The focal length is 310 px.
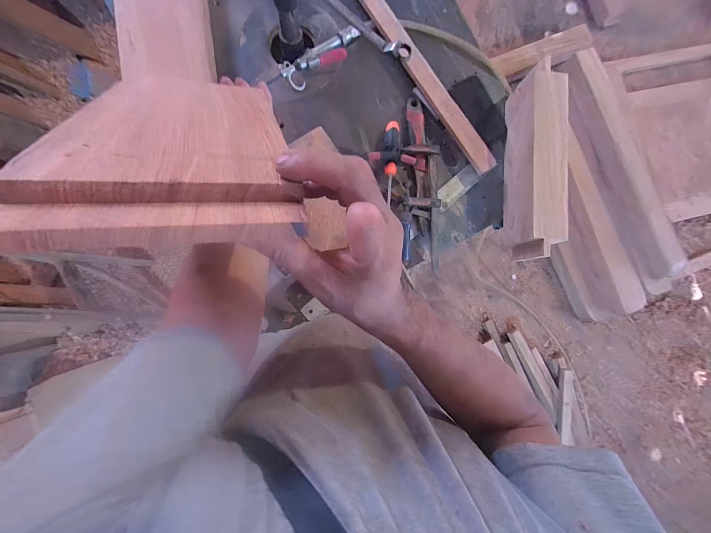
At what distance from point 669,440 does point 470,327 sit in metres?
1.284

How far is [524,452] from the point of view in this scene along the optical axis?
275 millimetres

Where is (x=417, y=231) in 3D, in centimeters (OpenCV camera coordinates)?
(12.7, -7.2, 64.2)

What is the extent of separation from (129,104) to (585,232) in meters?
1.698

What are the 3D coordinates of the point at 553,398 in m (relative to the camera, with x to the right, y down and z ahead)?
(0.910, 0.608, 1.428)

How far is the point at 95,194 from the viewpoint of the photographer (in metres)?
0.173

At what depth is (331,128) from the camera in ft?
2.114

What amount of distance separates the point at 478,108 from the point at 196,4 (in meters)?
0.605

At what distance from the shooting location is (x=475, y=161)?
64.3 cm

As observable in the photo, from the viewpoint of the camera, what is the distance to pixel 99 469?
0.542 ft

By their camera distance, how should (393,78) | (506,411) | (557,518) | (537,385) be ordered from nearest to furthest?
(557,518) → (506,411) → (393,78) → (537,385)

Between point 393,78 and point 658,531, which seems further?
point 393,78

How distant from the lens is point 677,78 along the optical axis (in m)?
1.503

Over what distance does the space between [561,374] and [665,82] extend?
1.514 meters

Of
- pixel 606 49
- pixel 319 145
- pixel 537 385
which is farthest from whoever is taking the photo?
pixel 606 49

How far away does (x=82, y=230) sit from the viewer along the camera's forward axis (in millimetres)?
155

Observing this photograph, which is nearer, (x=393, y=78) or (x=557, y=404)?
(x=393, y=78)

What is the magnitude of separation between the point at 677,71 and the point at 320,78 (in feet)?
6.217

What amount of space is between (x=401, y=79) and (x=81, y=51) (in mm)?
1517

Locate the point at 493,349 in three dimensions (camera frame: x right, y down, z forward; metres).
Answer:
(0.634, 0.380, 1.428)

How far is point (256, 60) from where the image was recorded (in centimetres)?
64.2

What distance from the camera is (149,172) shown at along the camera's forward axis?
18.6 centimetres

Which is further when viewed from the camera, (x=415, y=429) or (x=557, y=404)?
(x=557, y=404)
